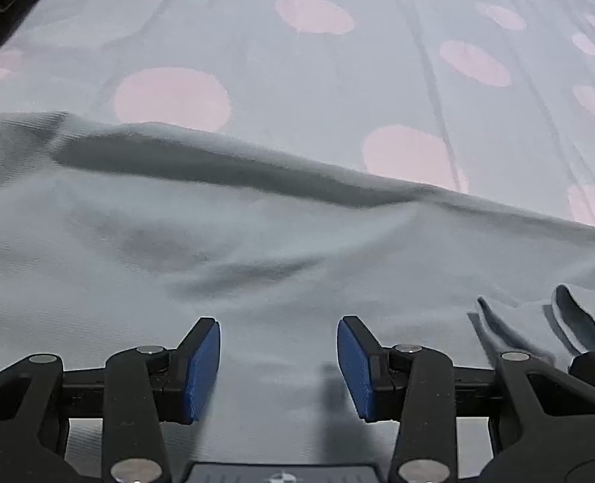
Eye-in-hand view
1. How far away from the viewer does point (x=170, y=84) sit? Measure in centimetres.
27.7 cm.
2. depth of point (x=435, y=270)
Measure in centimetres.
23.2 cm.
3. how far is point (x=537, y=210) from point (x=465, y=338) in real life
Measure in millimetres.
118 mm.
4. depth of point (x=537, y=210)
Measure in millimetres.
278 mm.
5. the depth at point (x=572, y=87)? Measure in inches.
16.3 in.
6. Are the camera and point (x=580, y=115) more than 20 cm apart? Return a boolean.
True
